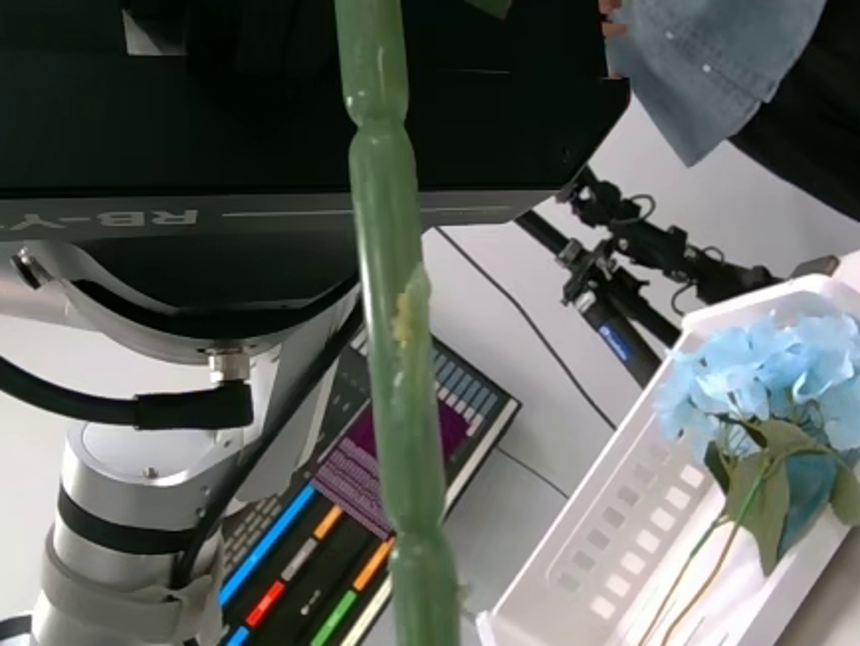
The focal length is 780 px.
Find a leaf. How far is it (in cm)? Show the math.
Pixel: (845, 498)
Edges: (847, 466), (847, 524)
Size in the image = 524 − 466 = 58 px
Real size ≈ 3.5 cm
Depth = focal length × real size ÷ size in the image = 780 × 3.5 ÷ 58 = 47.1 cm
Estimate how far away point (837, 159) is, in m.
1.383
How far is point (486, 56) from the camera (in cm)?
12.1
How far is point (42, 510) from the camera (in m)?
2.199
